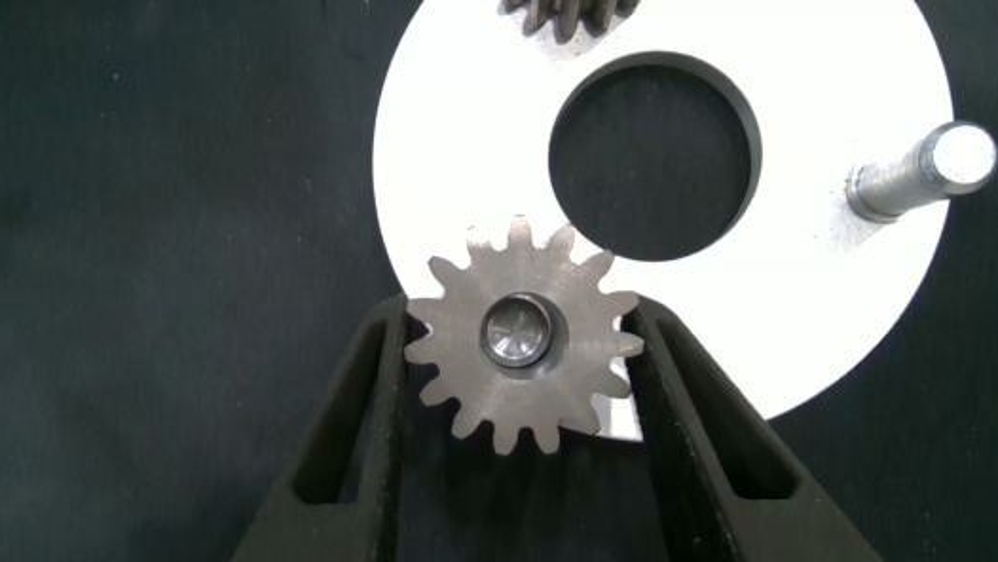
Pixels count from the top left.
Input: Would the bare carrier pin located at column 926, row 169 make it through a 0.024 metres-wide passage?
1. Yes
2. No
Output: 1. Yes
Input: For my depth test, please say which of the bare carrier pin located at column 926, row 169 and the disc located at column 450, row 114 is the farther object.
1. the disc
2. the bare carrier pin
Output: 1. the disc
